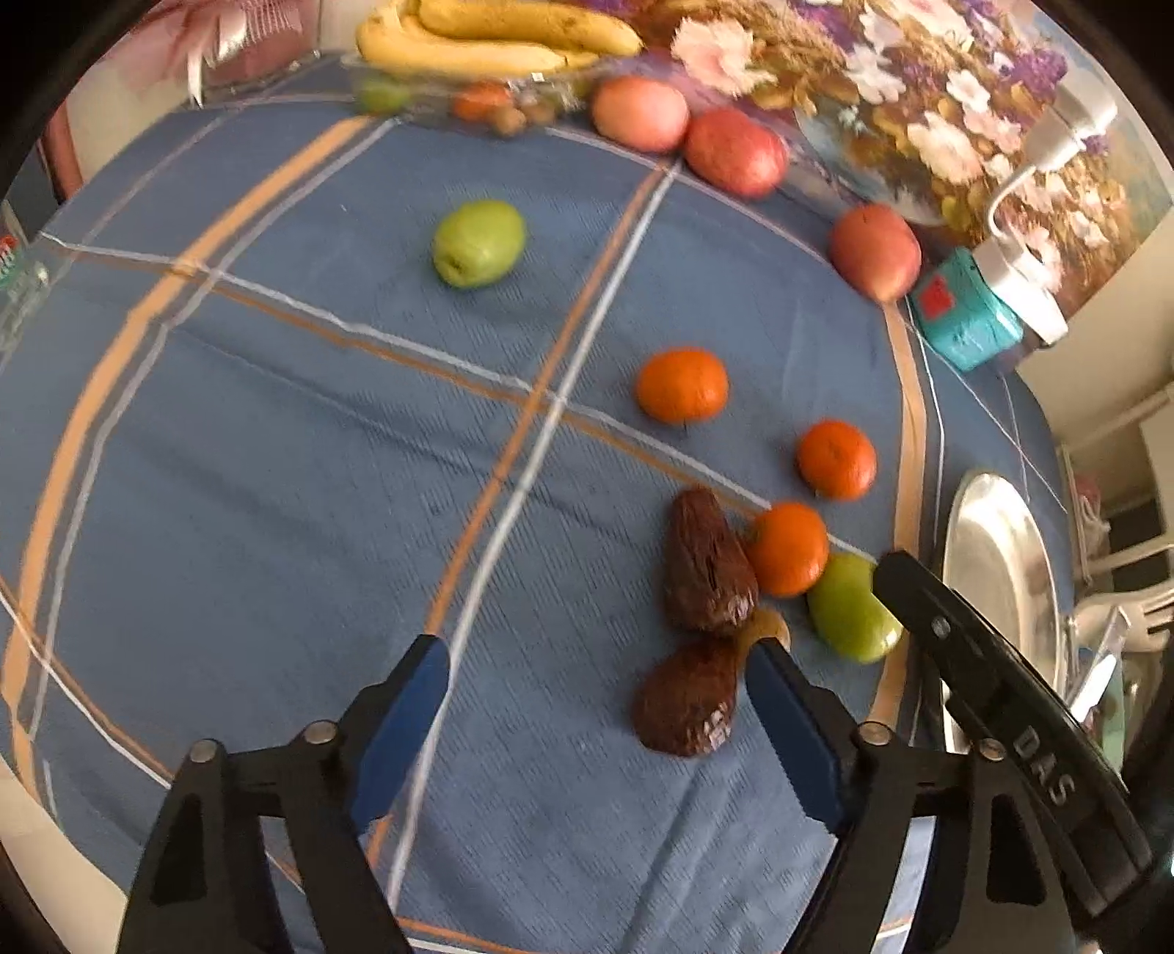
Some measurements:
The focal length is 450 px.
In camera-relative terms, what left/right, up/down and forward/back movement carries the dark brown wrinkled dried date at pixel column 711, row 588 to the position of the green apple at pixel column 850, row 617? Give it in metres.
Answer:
0.065 m to the right; 0.017 m down; 0.014 m forward
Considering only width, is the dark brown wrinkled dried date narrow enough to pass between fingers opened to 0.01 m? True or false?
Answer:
false
